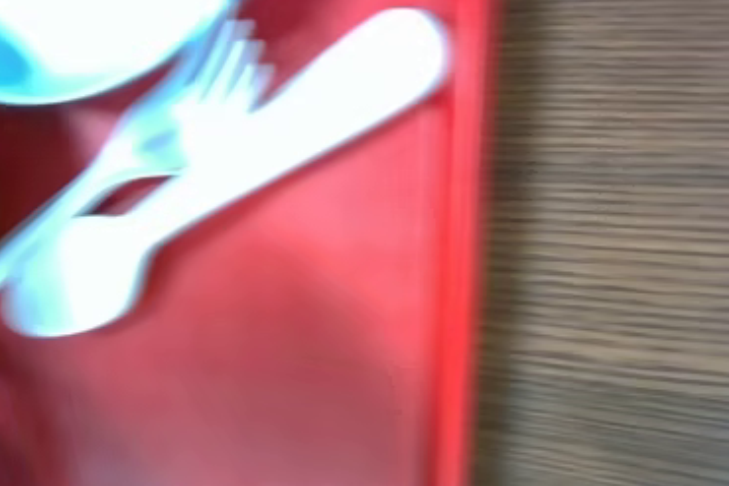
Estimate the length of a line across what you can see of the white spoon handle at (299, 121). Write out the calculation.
True size ≈ 10.4 cm
Opposite edges: (138, 229), (441, 27)
Apparent size = √((441 − 138)² + (229 − 27)²) = 364 px
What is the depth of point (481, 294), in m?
0.174
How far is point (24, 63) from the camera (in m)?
0.197
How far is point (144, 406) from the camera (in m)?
0.219
